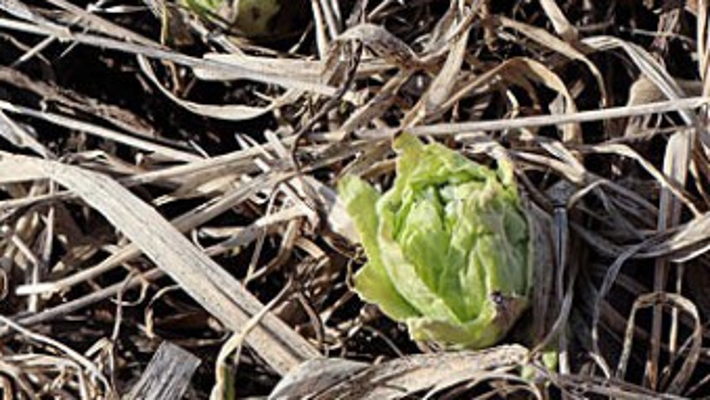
the butterbur sprout at (445, 246) camera distance ... 52.3 centimetres
distance camera to pixel (273, 84) ... 58.5 centimetres
real distance the butterbur sprout at (445, 246) to pixel (449, 290) ... 1.0 centimetres
distance from camera to pixel (283, 13) ... 61.2 centimetres
pixel (449, 290) distance to camera ... 52.4 centimetres
pixel (382, 107) range from camera ... 57.3 centimetres
point-to-point distance pixel (283, 13)–pixel (273, 84) ... 3.3 centimetres
